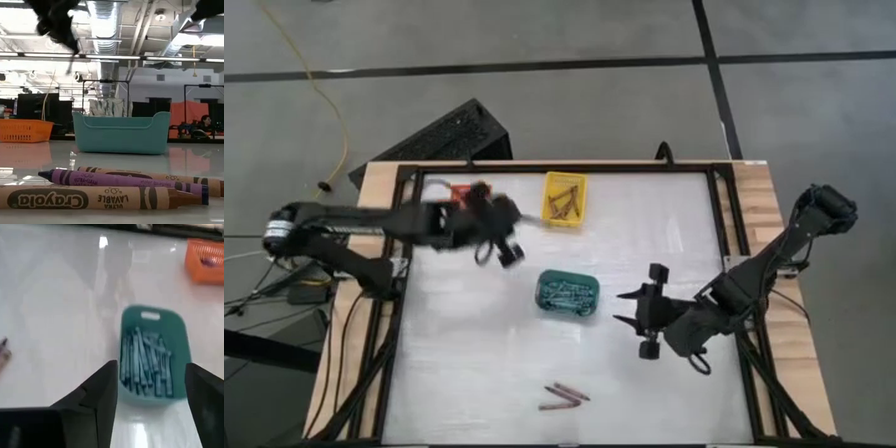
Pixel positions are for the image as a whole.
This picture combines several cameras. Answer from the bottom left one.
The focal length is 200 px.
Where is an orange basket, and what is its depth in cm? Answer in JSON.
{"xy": [216, 261], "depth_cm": 57.3}
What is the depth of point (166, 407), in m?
0.306
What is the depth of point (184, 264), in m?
0.561
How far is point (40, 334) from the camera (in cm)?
33.3
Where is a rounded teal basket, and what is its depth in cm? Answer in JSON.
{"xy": [154, 358], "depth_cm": 33.6}
